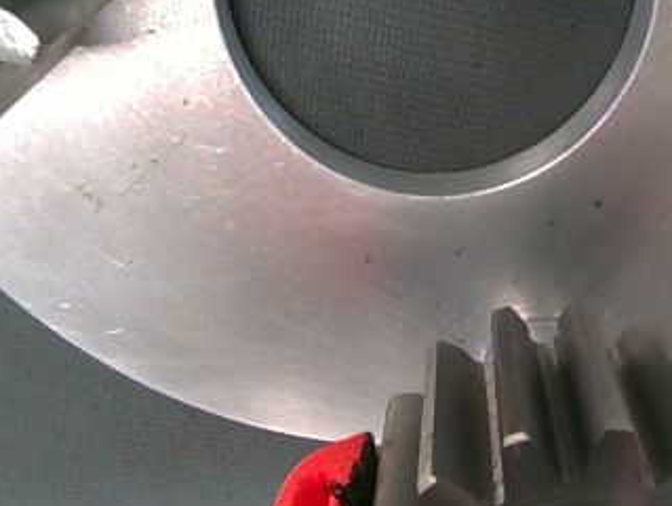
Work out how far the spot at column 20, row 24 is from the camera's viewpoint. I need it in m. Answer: 0.072
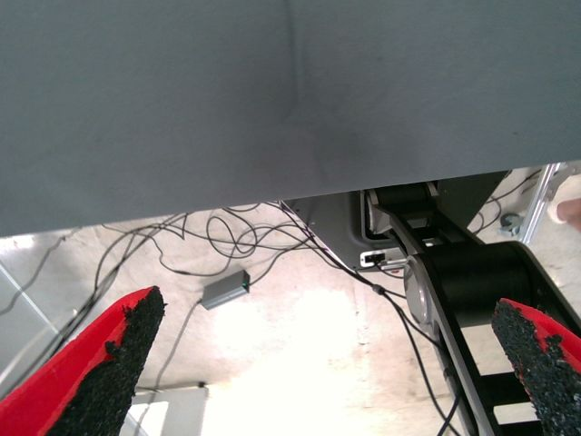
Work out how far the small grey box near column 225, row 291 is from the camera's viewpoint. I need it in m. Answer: 1.368
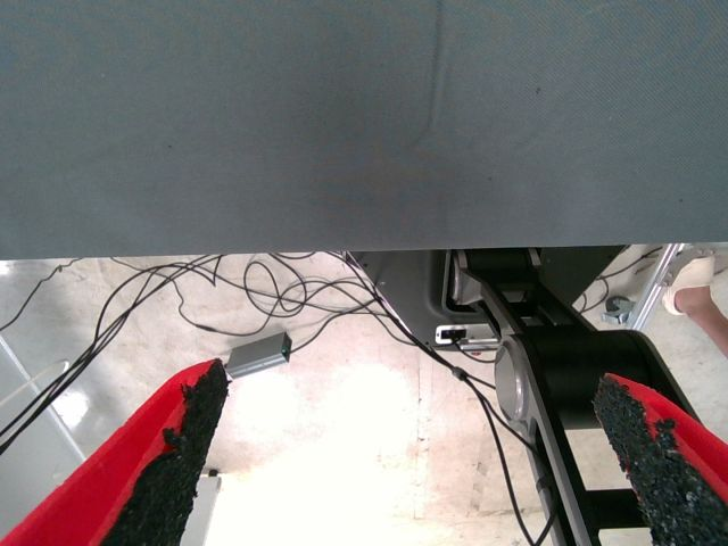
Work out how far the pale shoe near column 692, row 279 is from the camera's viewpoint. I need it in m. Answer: 1.165
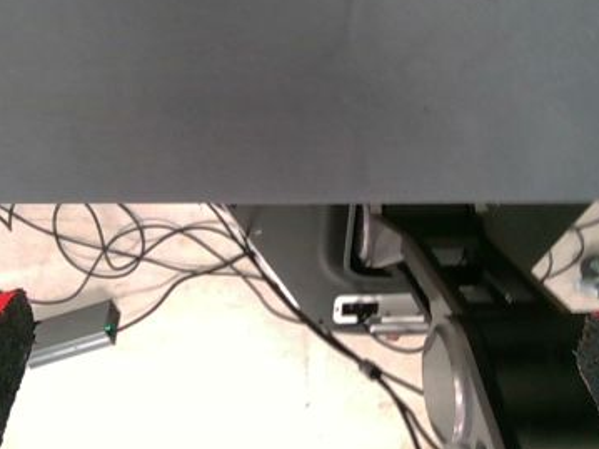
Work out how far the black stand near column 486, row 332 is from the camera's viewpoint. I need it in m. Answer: 0.571
